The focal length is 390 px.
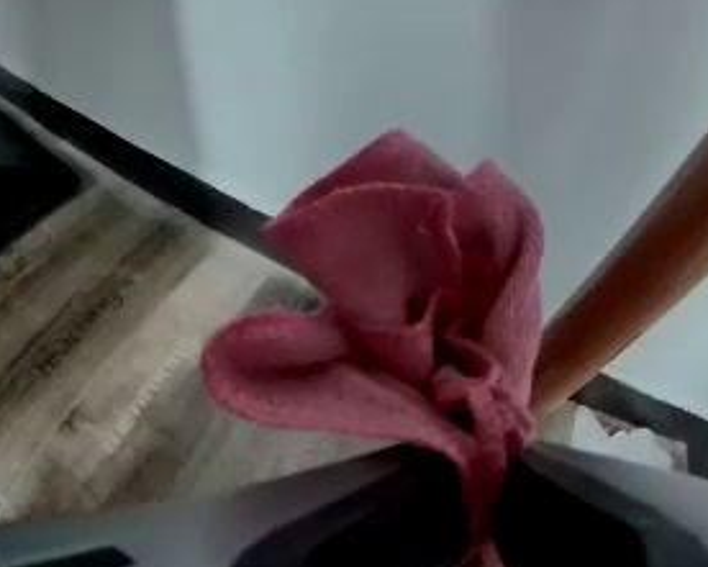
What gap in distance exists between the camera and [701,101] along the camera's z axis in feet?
0.617

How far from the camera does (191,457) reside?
410mm

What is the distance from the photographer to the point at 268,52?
14.03 inches

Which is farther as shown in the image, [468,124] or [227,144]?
[227,144]

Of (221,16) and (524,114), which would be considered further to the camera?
(221,16)

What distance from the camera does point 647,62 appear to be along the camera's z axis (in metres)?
0.196

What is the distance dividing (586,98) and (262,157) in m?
0.346

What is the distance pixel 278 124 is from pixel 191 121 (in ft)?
0.453

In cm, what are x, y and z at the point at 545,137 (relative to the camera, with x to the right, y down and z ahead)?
(15.0, -12.1, 27.4)

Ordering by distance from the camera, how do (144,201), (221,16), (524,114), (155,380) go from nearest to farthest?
1. (524,114)
2. (221,16)
3. (155,380)
4. (144,201)

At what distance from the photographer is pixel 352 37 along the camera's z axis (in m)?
0.305

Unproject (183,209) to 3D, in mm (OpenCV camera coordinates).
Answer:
(-247, -102, 566)

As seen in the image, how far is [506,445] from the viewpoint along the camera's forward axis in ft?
0.296

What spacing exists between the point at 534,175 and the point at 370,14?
19.8cm

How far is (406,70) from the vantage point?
300 mm

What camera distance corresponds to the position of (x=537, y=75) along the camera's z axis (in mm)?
248

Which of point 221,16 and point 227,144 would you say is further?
point 227,144

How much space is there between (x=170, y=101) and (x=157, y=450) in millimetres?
395

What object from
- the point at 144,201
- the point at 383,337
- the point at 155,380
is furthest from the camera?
the point at 144,201

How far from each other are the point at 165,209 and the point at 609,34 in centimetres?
58.4

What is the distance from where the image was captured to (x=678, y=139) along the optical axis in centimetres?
21.4

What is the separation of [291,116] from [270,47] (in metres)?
0.071

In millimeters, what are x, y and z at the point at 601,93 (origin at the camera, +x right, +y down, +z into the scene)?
(178, -146, 229)
